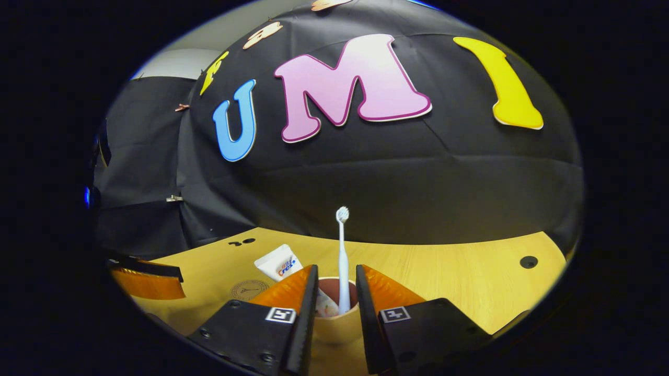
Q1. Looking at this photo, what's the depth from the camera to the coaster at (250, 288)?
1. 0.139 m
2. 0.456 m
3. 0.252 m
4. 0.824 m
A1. 3. 0.252 m

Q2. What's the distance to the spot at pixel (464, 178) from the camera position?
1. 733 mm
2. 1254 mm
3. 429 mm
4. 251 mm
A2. 4. 251 mm

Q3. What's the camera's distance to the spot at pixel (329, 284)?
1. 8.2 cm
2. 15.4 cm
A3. 2. 15.4 cm

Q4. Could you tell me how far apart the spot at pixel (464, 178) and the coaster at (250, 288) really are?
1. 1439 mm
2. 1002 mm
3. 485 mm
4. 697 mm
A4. 3. 485 mm

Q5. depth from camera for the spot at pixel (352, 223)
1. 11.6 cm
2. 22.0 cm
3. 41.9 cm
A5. 3. 41.9 cm

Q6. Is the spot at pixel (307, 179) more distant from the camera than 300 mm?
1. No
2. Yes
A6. 2. Yes

